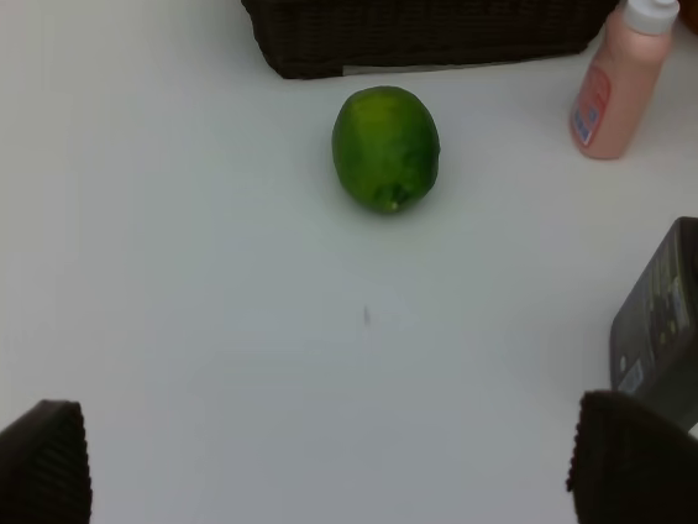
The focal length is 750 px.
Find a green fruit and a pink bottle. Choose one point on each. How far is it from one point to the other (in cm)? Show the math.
Green fruit: pixel (386, 142), depth: about 41.8 cm
Pink bottle: pixel (614, 97), depth: about 43.7 cm
Offset in the image plane: about 13.6 cm
Depth offset = 43.7 - 41.8 = 1.9 cm
Distance = sqrt(offset in the image plane^2 + depth offset^2) = sqrt(13.6^2 + 1.9^2) = 13.7 cm
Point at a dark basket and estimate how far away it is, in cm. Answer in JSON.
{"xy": [334, 3], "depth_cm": 45.7}
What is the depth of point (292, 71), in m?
0.516
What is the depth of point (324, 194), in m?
0.463
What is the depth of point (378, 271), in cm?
42.6
